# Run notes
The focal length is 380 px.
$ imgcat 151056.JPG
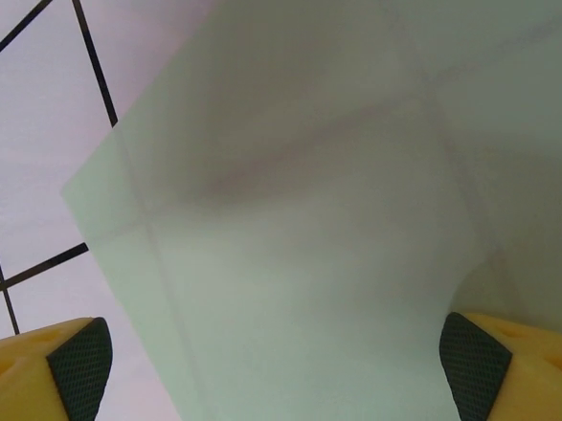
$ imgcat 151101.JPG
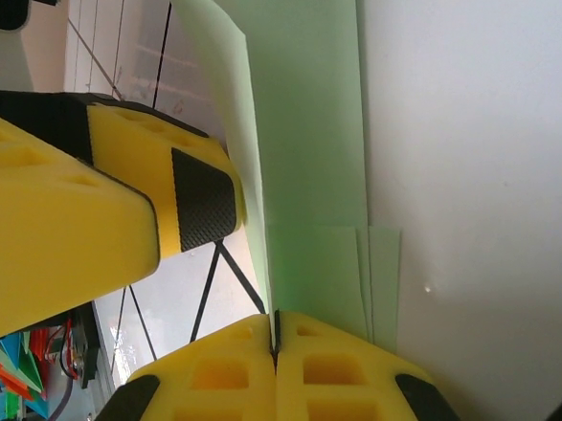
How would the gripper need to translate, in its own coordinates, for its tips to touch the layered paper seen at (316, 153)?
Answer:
1.0 centimeters to the right / 4.0 centimeters up / 2.1 centimeters forward
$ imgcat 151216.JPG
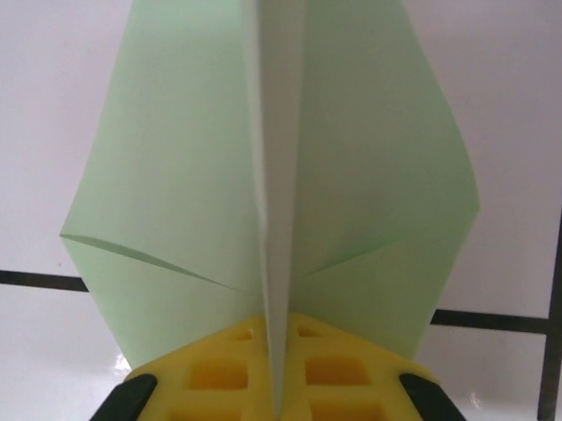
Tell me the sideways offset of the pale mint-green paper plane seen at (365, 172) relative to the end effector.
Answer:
2.0 centimeters to the right
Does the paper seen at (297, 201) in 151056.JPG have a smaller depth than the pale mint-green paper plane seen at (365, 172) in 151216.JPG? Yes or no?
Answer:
no
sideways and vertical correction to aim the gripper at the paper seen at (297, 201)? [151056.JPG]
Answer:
0.6 centimeters to the right / 2.2 centimeters up
